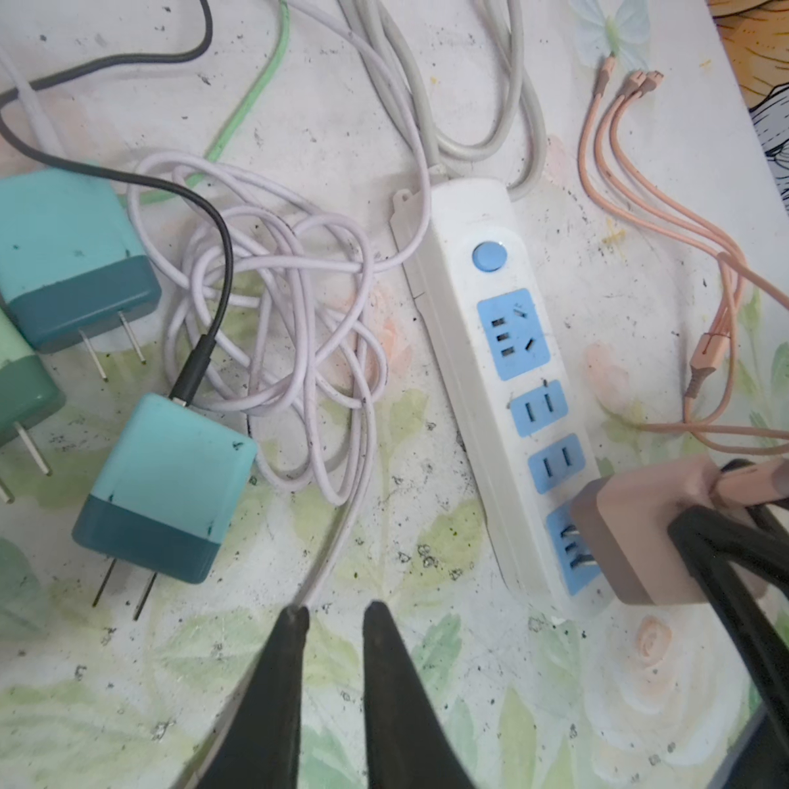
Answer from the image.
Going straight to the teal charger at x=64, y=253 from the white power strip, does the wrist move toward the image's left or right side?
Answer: left
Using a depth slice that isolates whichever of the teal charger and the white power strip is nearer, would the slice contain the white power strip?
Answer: no
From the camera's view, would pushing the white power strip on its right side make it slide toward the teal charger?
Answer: yes
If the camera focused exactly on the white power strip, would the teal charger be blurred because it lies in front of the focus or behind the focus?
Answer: in front of the focus
